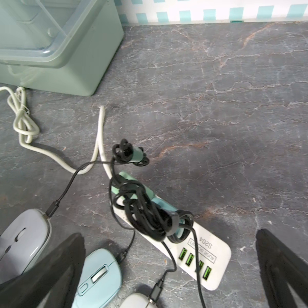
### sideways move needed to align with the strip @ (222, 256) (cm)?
6.1 cm to the right

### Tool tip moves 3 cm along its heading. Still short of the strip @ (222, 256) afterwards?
yes

